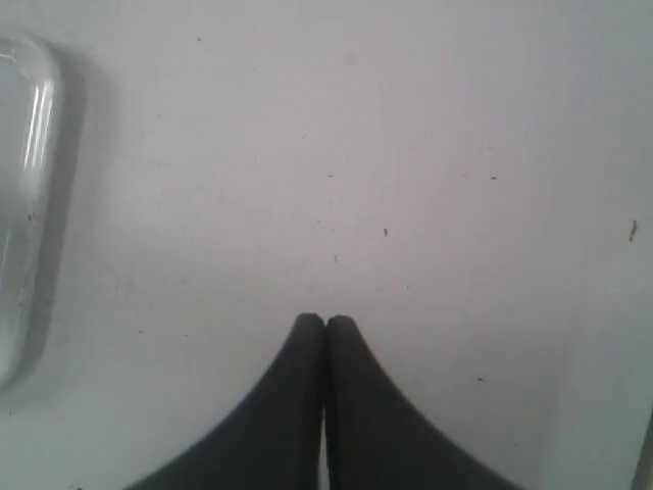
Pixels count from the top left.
Prompt: Find the distance between pixel [236, 91] and the camera. Use millimetres. No need to be exact. Don't use digits.
Response: two hundred ninety-four millimetres

Prompt: Let me know the depth of pixel [606, 19]. Use millimetres. No need to be exact. Don't use digits.
Response: three hundred twenty-seven millimetres

Prompt: How much distance separates the camera from pixel [41, 51]? Use millimetres. No need to be exact. Don't use digits.
Response: two hundred seventy-two millimetres

Prompt: How far is pixel [31, 433] from me, looking through this camera? Use millimetres. No need to be exact. Don't use digits.
Response: two hundred eighty millimetres

Prompt: What's the camera depth reading for pixel [496, 356]? Use millimetres. No need to be exact. Don't use digits.
Response: three hundred twenty-one millimetres

Prompt: Can you tell if pixel [370, 207] is more than 600 millimetres away from the camera?
Response: no

Prompt: Estimate the distance between the camera and pixel [481, 108]. Use millimetres. No need to be exact. Don't use digits.
Response: three hundred sixteen millimetres

